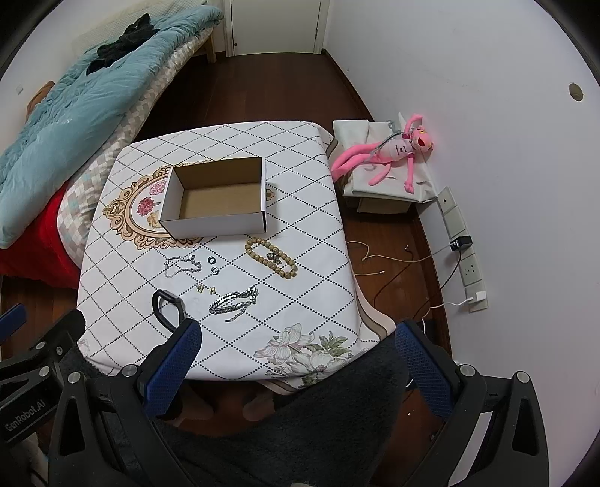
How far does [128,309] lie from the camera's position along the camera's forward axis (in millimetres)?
331

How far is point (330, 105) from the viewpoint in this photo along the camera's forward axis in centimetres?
127.1

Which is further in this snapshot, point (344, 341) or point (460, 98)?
point (460, 98)

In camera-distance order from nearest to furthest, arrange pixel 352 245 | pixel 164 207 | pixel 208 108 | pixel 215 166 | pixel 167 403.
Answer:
pixel 167 403, pixel 164 207, pixel 215 166, pixel 352 245, pixel 208 108

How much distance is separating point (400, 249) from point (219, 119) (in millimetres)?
1216

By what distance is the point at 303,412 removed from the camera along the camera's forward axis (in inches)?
11.38

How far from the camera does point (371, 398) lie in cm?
30.4

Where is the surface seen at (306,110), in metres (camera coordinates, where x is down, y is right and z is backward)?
(-0.887, 0.051, -1.225)

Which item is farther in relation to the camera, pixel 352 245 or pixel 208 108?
pixel 208 108

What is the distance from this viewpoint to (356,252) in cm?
88.4

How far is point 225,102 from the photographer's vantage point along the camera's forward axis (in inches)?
48.03

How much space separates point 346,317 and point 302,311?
0.07 meters

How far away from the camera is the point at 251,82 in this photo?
1.34m

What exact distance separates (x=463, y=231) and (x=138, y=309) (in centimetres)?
90.3

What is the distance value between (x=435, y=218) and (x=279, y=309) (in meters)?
0.73

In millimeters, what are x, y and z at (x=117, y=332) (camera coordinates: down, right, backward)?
(144, -333, -312)

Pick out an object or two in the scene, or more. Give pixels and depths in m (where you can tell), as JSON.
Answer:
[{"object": "pink plush toy", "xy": [390, 153], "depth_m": 0.787}, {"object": "open cardboard box", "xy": [213, 222], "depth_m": 0.347}, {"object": "black wristband", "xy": [167, 305], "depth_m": 0.344}, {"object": "patterned table", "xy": [300, 239], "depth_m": 0.406}, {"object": "wooden bead bracelet", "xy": [270, 258]}, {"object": "thin silver chain", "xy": [182, 264]}]

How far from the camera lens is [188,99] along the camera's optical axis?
1231mm
